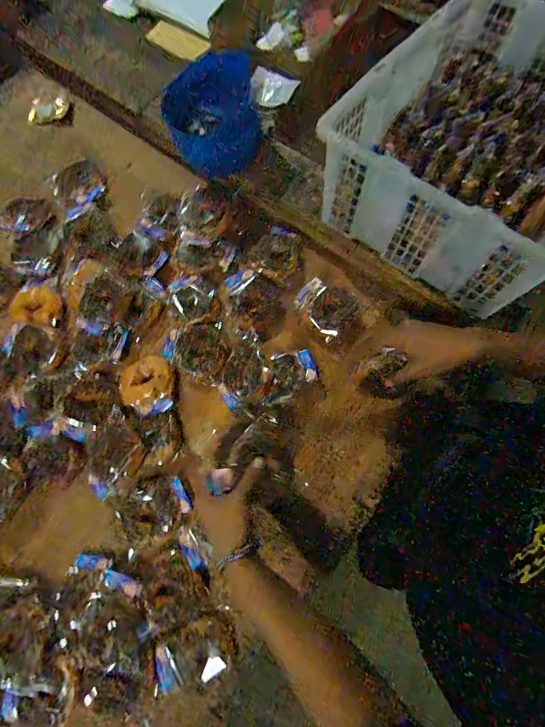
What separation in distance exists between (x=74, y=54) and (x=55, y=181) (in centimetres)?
29.8

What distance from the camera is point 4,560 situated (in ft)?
1.797

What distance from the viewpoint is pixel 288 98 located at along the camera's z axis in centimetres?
66.6

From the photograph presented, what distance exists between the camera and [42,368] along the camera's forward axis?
60.2 cm

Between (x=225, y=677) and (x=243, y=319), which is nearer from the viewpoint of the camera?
(x=225, y=677)

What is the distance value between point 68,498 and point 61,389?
0.197 metres

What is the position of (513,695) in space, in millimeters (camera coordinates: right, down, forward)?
(230, 315, 343)

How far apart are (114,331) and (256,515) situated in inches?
15.13

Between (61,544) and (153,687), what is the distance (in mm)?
253

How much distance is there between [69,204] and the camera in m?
0.705

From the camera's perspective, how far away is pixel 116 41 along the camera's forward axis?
76.2 centimetres

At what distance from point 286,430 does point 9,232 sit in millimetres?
660

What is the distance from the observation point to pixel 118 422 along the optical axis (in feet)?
1.871

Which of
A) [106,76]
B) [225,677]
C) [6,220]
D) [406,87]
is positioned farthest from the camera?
[106,76]

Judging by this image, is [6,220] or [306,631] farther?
[6,220]

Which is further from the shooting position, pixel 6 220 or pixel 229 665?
pixel 6 220

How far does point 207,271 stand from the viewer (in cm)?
65.3

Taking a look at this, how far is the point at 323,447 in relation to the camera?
55.8cm

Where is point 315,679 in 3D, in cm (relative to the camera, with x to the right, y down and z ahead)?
(4.5, 33.5, 38.2)

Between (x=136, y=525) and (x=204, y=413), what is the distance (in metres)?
0.189

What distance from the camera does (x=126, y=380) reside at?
592mm

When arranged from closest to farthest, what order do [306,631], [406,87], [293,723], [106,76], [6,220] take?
[293,723] < [306,631] < [406,87] < [6,220] < [106,76]

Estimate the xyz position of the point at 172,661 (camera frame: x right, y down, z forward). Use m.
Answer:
(-0.134, 0.396, 0.480)
